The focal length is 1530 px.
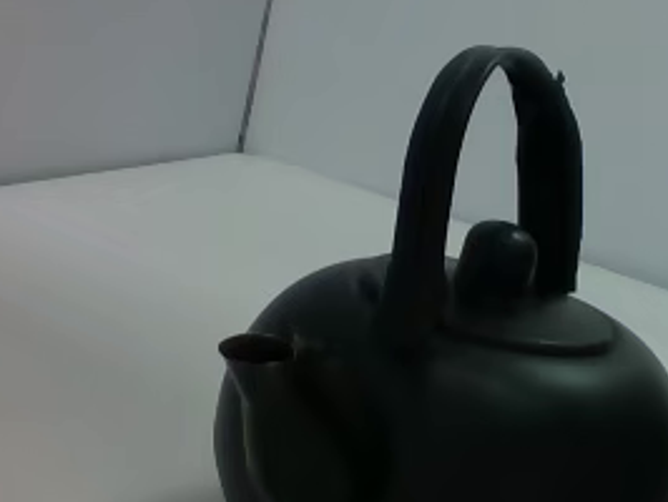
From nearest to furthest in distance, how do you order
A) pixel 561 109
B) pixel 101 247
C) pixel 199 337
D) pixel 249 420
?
pixel 249 420, pixel 561 109, pixel 199 337, pixel 101 247

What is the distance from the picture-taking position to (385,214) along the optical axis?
887 mm

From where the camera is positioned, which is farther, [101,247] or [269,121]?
[269,121]

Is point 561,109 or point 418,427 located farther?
point 561,109

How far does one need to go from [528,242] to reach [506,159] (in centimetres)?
48.7

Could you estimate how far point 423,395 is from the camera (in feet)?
1.230

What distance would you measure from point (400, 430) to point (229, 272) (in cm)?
34.3

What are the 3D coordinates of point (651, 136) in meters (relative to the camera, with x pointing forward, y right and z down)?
(0.857, 0.179, -0.065)

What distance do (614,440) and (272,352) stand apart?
0.329ft

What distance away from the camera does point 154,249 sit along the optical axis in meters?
0.717

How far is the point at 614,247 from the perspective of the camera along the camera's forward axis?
0.880 meters

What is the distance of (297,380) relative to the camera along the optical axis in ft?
1.112

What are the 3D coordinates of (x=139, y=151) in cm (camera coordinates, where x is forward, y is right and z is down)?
(86.5, -10.8, -5.5)

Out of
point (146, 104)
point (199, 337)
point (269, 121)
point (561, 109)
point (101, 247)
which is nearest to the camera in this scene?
point (561, 109)

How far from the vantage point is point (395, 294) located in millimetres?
381

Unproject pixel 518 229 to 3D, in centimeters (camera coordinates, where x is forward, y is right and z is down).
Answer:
(41.7, 5.0, -0.6)

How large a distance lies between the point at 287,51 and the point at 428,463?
599mm

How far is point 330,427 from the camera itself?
35.8 cm

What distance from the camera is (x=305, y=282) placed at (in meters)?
0.430

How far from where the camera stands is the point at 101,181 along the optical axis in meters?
0.813

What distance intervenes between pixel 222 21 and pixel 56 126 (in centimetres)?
14.7

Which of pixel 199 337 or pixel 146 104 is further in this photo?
pixel 146 104

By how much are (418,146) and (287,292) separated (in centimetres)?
6.9
